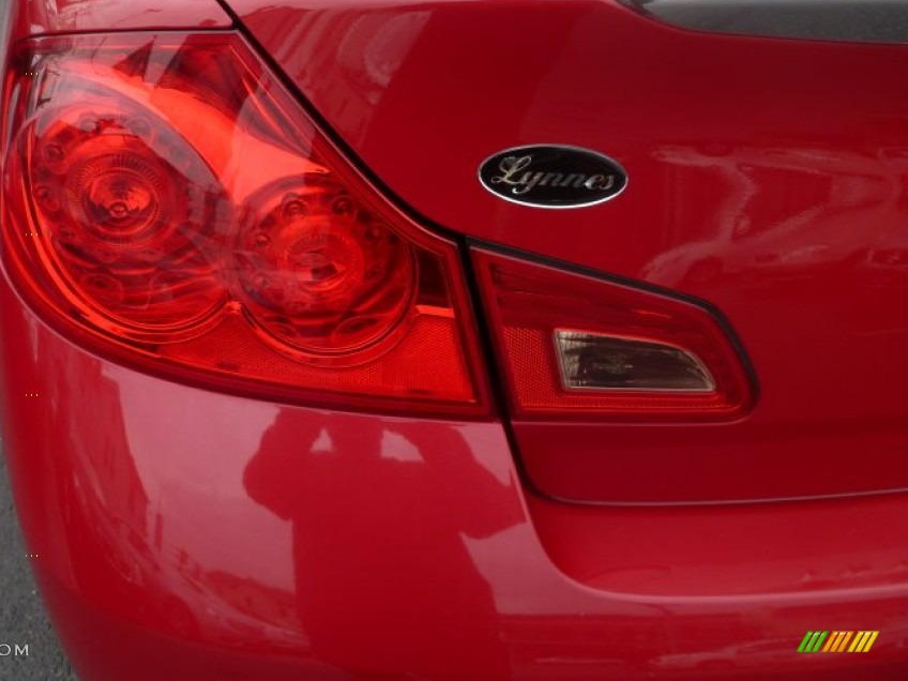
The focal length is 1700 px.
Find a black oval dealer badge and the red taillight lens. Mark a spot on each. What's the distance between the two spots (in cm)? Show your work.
Black oval dealer badge: pixel (551, 176), depth ≈ 108.8 cm
Red taillight lens: pixel (218, 230), depth ≈ 114.9 cm
Difference in the image plane ≈ 22.1 cm
Depth difference = 114.9 - 108.8 = 6.1 cm
Straight-line distance = sqrt(difference in the image plane^2 + depth difference^2) = sqrt(22.1^2 + 6.1^2) = 22.9 cm
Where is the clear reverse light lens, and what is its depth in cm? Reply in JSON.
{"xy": [627, 364], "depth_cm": 116.3}
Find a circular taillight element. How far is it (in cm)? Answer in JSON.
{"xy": [126, 220], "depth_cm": 116.0}
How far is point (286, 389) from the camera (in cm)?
114.9
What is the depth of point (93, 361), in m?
1.165
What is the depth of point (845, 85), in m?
1.073
